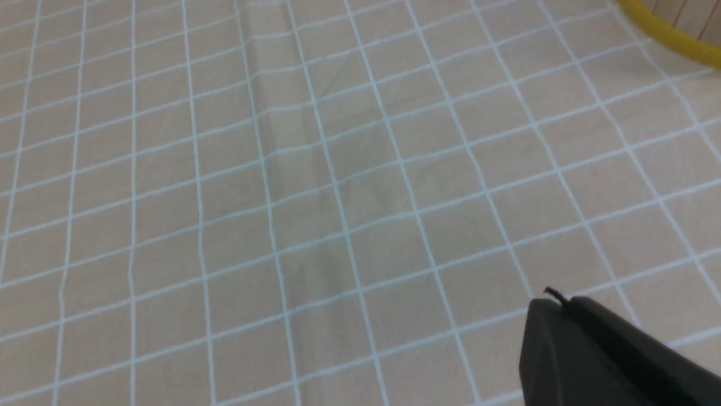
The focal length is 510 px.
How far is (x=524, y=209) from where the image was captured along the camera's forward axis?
12.61 inches

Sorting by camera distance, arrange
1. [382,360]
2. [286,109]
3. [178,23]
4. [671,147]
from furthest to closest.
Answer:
[178,23]
[286,109]
[671,147]
[382,360]

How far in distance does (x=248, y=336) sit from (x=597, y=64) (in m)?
0.303

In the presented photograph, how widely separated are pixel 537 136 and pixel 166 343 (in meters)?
0.272

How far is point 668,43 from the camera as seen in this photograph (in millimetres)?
362

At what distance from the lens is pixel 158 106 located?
40.7cm

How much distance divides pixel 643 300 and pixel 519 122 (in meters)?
0.138

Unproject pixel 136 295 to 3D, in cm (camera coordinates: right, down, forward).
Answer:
(-14.6, 5.5, 32.7)

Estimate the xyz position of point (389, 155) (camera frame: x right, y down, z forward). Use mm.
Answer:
(18, -37, 354)

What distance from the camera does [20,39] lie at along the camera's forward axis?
1.549 ft

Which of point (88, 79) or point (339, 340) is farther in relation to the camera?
point (88, 79)

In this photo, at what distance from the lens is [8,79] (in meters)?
0.447

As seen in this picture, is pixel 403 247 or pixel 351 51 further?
pixel 351 51

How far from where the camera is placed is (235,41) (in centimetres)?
43.0

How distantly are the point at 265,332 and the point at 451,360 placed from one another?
0.110 m

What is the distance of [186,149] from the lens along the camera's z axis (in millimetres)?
382

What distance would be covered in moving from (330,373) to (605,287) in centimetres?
16.4

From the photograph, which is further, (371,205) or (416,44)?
(416,44)

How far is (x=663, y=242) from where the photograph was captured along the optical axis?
29.9 cm

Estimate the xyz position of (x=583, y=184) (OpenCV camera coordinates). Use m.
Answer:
(0.139, -0.016, 0.324)

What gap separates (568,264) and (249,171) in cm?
22.0

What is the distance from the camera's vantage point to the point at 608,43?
374 millimetres

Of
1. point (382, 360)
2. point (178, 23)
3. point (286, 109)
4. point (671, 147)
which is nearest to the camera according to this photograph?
point (382, 360)
